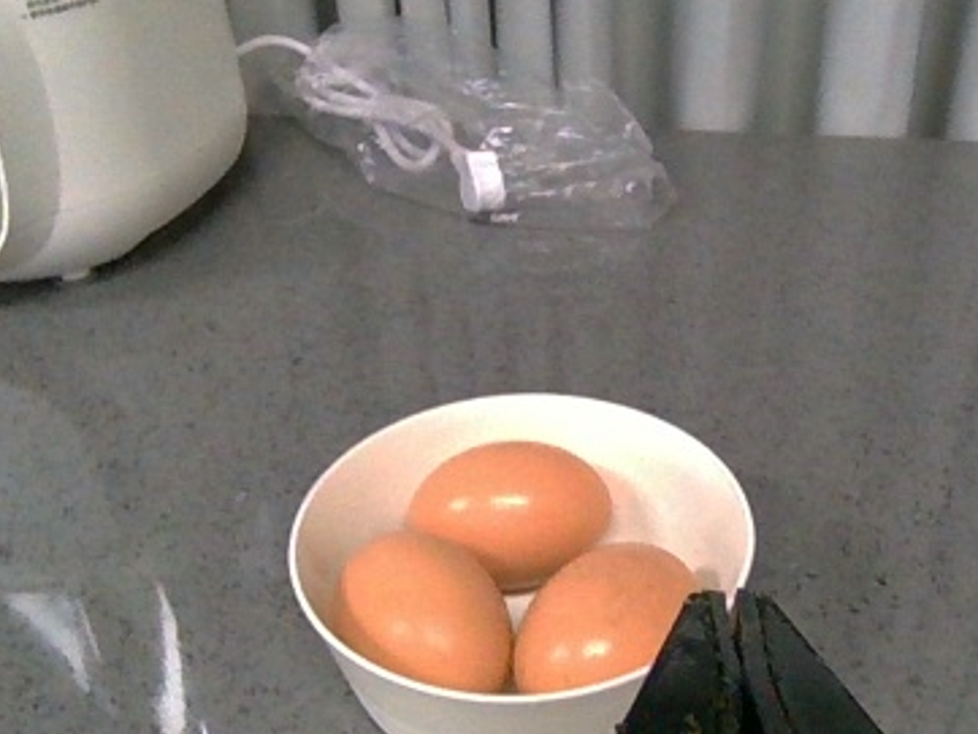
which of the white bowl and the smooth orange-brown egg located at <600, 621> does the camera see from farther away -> The white bowl.
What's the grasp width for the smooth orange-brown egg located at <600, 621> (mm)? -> 47 mm.
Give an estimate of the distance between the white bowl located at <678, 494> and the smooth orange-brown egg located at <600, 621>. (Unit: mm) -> 68 mm.
